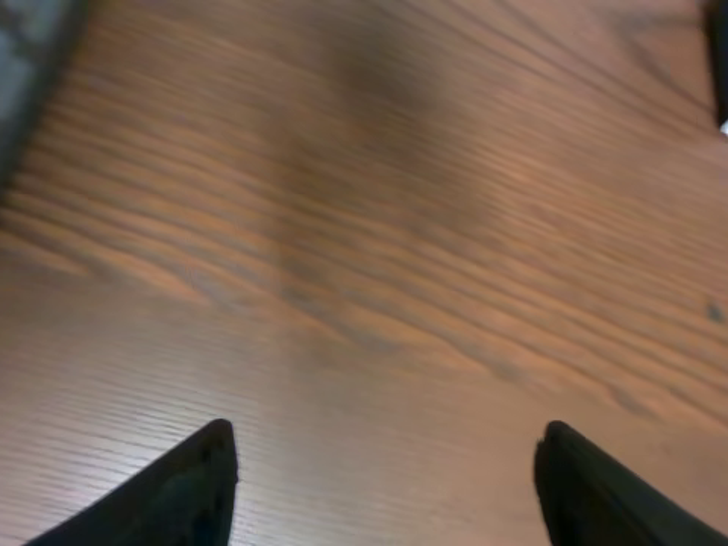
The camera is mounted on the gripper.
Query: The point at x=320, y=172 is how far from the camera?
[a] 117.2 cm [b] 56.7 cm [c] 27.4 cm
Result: c
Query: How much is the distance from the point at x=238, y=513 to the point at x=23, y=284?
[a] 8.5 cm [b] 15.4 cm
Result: b
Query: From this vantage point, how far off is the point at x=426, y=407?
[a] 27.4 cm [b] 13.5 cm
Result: a
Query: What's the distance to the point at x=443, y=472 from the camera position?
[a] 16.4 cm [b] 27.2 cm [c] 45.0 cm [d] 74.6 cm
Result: b
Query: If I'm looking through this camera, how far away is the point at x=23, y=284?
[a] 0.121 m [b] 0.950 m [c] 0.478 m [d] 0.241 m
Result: d
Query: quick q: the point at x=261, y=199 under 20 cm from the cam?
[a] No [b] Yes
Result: a
